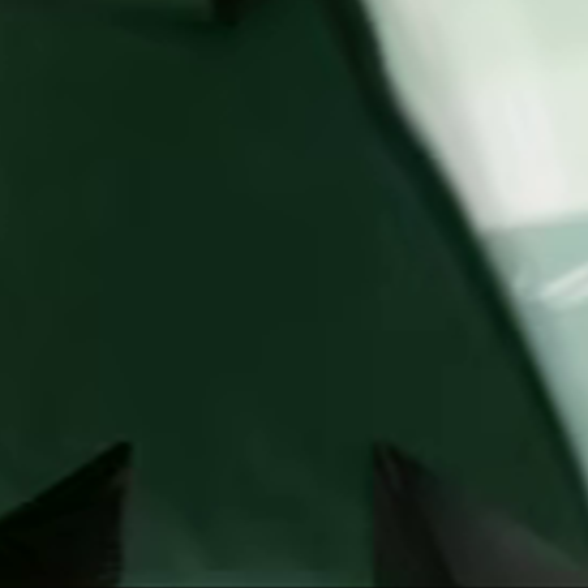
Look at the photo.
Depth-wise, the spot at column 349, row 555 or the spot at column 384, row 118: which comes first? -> The spot at column 384, row 118.
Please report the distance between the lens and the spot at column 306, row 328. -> 32.2 centimetres.
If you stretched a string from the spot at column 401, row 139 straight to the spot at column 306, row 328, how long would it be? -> 7.0 centimetres.
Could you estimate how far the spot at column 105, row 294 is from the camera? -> 35.0 centimetres.
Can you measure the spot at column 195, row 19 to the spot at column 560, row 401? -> 16.1 centimetres.
